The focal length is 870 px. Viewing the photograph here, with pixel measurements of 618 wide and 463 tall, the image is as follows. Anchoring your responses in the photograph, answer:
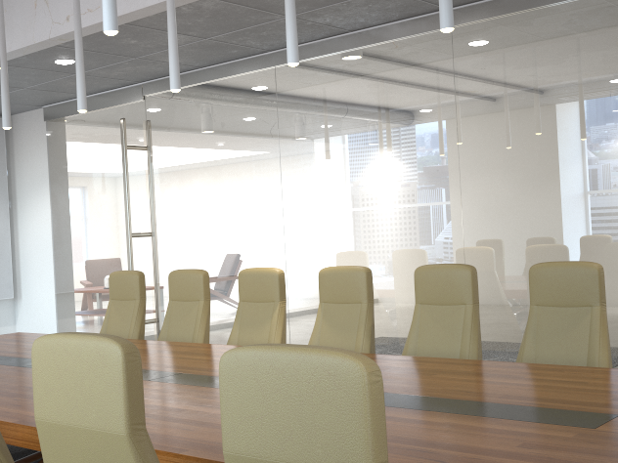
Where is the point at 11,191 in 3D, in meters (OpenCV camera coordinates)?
(-4.14, -0.55, 11.85)

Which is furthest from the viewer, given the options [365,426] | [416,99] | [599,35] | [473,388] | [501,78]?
[416,99]

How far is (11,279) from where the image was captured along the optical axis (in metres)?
11.6

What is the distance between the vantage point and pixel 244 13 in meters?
7.17

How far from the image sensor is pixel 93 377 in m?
2.36

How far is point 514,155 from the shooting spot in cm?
720

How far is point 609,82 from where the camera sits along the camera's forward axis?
6.71 metres

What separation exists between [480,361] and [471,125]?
3101 mm

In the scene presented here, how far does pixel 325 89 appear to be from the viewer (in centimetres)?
838

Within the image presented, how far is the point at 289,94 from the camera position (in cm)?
866

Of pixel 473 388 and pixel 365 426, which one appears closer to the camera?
pixel 365 426

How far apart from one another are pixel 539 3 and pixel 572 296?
115 inches

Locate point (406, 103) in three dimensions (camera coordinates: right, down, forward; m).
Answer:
(0.87, -1.15, 7.83)

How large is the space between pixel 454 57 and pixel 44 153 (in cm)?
612

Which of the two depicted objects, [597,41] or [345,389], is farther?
[597,41]

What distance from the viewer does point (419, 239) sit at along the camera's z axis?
25.6 ft

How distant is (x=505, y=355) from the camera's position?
7318 millimetres

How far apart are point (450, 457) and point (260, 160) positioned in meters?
6.30

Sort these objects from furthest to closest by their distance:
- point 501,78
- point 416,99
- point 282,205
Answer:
point 282,205 → point 416,99 → point 501,78

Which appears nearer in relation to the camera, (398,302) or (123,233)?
(398,302)

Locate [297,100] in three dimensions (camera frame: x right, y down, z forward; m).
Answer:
(-0.11, -1.30, 8.60)

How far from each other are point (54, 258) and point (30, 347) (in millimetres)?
4895

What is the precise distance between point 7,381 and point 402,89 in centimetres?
446
